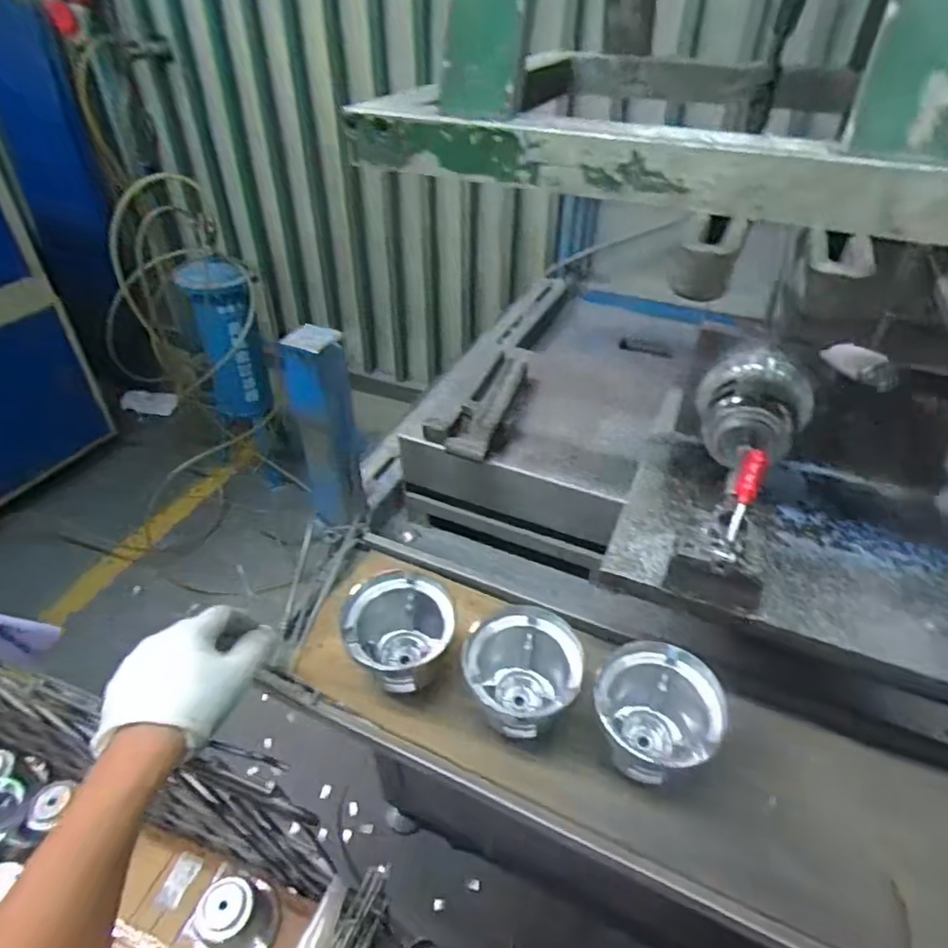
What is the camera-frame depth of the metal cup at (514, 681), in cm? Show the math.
Edge pixels: (522, 605), (522, 740)
True size parallel to the image plane ≈ 11.1 cm
Size in the image = 740 − 605 = 135 px
Focal length ≈ 600 px
Depth = focal length × true size / size in the image = 600 × 11.1 / 135 = 49.3 cm
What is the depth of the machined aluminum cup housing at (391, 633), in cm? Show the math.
Edge pixels: (397, 570), (397, 696)
True size parallel to the image plane ≈ 11.0 cm
Size in the image = 696 − 570 = 126 px
Depth = focal length × true size / size in the image = 600 × 11.0 / 126 = 52.4 cm
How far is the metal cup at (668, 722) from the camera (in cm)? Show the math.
Edge pixels: (658, 641), (658, 785)
True size parallel to the image plane ≈ 11.2 cm
Size in the image = 785 − 641 = 144 px
Depth = focal length × true size / size in the image = 600 × 11.2 / 144 = 46.7 cm
